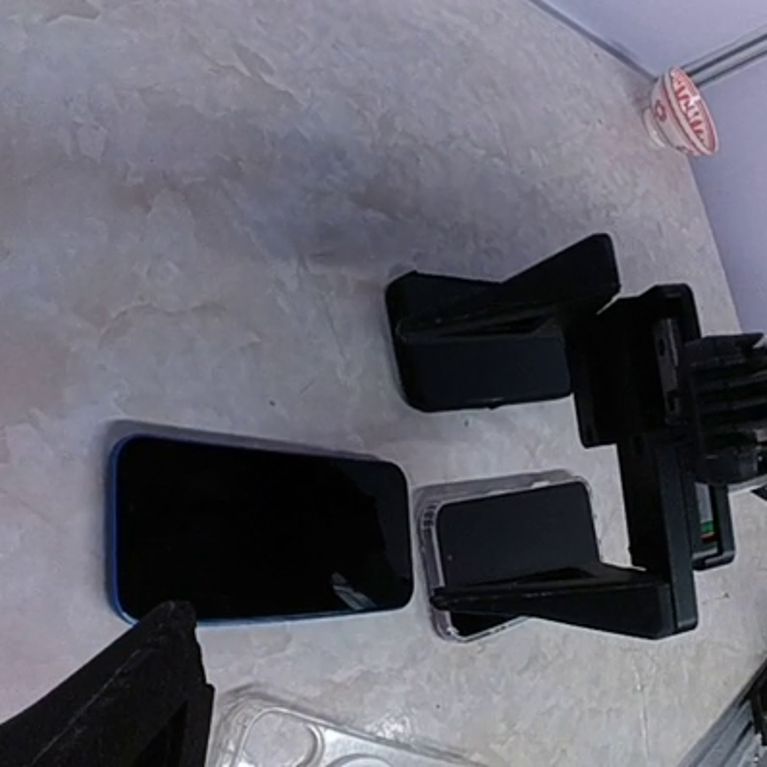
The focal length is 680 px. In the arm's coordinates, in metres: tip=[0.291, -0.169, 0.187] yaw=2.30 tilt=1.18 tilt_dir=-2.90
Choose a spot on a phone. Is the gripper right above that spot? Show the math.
Phone: pixel (249, 534)
Going straight down, the gripper lands at: (109, 618)
Error right in the image ~ 0.052 m
Error up in the image ~ 0.040 m
Image right, in the arm's axes = (cos(yaw), sin(yaw)) = (cos(2.30), sin(2.30)) = (-0.666, 0.746)
Image up, in the arm's axes = (-sin(yaw), cos(yaw)) = (-0.746, -0.666)
Move = error right * image right + error up * image up = 0.052 * (-0.666, 0.746) + 0.040 * (-0.746, -0.666) = (-0.064, 0.012) m
Target = tip + move = (0.291, -0.169) + (-0.064, 0.012) = (0.227, -0.157) m
Distance to move = sqrt((-0.064)**2 + 0.012**2) = 0.065 m
Lined up (within 0.02 m)? 0.065 >= 0.02, so no
